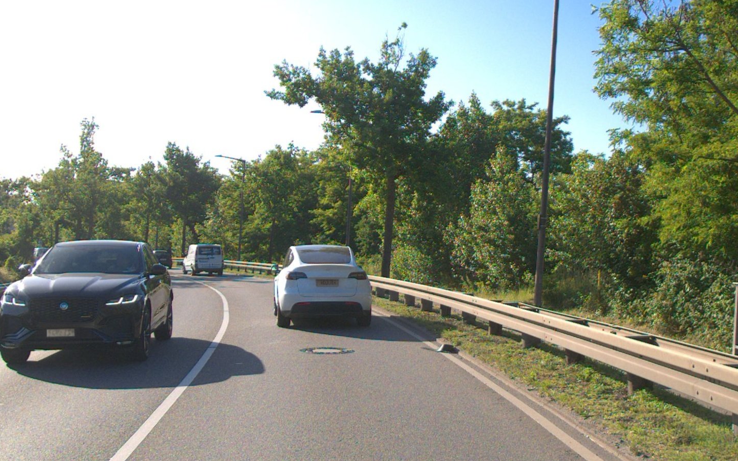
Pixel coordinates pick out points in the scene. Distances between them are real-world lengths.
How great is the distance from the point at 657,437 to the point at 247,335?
970 cm

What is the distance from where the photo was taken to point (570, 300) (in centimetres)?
2217

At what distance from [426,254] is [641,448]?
31930mm

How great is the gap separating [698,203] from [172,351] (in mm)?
9007

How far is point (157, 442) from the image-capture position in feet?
22.0

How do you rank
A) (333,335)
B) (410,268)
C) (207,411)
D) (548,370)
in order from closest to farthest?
(207,411), (548,370), (333,335), (410,268)

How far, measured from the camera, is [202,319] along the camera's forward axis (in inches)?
732

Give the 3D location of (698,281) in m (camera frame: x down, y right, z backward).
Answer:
(0.90, 6.06, -15.16)

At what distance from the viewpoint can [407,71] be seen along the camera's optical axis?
27.1 m

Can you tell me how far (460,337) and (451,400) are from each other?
16.8 ft

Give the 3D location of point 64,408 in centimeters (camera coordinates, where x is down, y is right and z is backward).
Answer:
(167, -300, -816)

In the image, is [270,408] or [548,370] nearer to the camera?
[270,408]

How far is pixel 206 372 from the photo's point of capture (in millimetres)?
10462

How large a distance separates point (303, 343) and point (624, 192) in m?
9.02

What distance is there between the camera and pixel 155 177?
239ft

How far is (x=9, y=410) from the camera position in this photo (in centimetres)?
808

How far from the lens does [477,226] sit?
1332 inches

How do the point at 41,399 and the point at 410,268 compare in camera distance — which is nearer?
the point at 41,399

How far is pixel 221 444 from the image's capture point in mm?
6578

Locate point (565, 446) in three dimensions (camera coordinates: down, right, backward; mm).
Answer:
(1622, 1541, -6456)

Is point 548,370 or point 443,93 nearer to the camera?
point 548,370

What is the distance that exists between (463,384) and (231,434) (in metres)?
3.48

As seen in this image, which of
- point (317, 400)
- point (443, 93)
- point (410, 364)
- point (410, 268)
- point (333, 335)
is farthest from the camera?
point (410, 268)
